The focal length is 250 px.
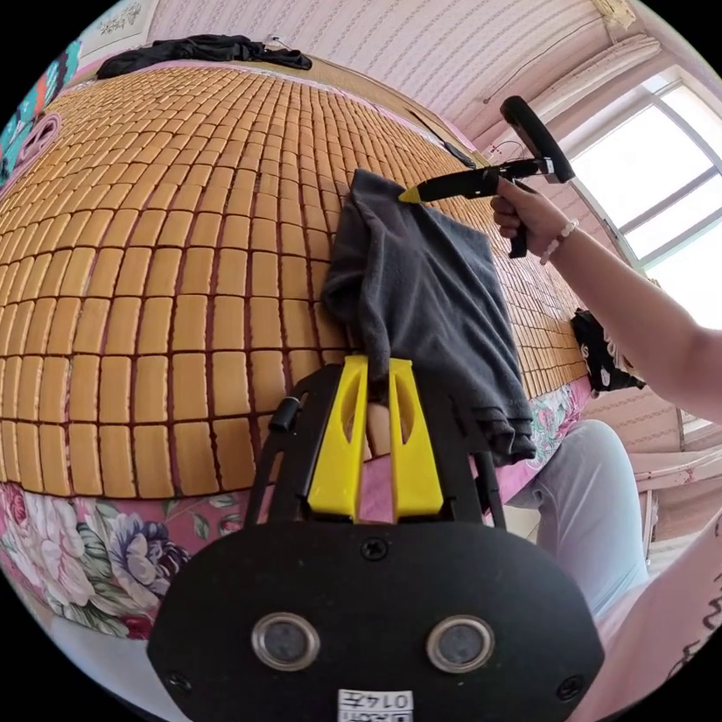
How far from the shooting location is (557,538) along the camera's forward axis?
22.4 cm

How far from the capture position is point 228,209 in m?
0.16

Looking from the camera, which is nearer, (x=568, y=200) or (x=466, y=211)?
(x=466, y=211)

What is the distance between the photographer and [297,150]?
0.23m

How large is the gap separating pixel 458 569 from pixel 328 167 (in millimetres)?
356

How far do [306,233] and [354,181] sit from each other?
11.5 centimetres

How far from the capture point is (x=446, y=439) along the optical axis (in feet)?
0.26

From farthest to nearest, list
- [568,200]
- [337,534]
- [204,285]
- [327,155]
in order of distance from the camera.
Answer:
[568,200]
[327,155]
[204,285]
[337,534]

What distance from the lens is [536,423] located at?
27.5 cm

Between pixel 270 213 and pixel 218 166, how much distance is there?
3.44 inches

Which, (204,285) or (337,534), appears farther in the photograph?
(204,285)

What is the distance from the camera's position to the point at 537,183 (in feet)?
3.79

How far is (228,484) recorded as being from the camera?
10.8 cm

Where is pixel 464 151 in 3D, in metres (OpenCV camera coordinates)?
(0.446, -0.951, 0.808)

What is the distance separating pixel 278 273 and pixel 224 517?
154 millimetres

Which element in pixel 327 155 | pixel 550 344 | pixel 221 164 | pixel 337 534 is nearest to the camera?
pixel 337 534

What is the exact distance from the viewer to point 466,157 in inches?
26.46

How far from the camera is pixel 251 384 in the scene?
0.432 feet

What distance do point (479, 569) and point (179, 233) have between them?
0.23 meters

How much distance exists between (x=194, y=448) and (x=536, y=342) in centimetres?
46.1

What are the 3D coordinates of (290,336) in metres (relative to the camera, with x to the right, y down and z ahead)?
(-0.045, -0.015, 0.152)

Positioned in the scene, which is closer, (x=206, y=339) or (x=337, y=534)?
(x=337, y=534)

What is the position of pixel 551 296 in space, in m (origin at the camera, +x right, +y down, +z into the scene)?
(0.514, -0.176, 0.528)
